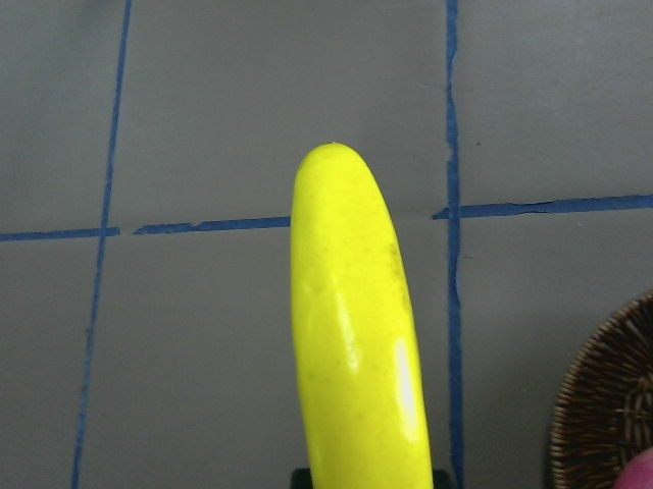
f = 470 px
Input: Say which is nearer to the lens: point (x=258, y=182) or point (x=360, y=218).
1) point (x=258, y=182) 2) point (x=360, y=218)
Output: 2) point (x=360, y=218)
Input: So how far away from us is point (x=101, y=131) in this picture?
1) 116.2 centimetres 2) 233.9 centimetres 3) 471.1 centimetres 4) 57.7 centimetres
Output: 4) 57.7 centimetres
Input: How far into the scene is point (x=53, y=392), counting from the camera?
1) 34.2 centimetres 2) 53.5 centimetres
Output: 2) 53.5 centimetres
